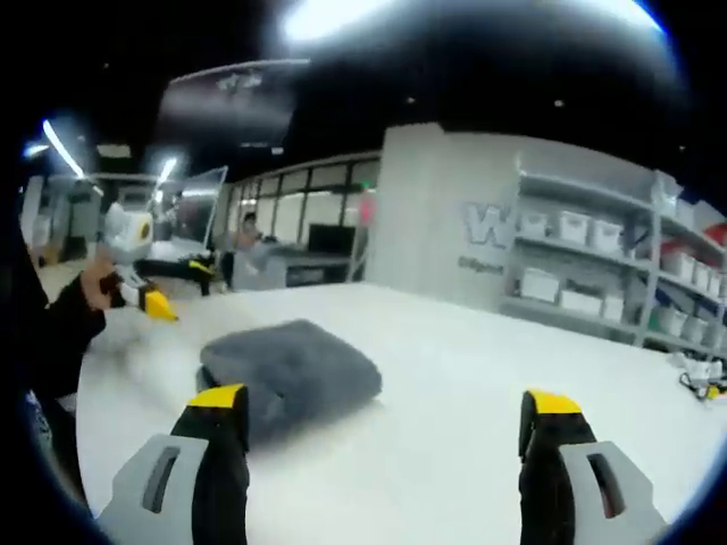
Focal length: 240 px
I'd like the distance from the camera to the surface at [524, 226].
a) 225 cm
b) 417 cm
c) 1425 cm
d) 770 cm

a) 225 cm

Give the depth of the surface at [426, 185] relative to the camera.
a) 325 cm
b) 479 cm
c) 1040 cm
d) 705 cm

a) 325 cm

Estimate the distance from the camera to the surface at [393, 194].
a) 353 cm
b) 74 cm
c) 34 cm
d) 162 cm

a) 353 cm

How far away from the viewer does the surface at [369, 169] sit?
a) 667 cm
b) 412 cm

b) 412 cm

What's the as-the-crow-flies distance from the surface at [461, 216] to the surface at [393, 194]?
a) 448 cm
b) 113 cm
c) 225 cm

b) 113 cm

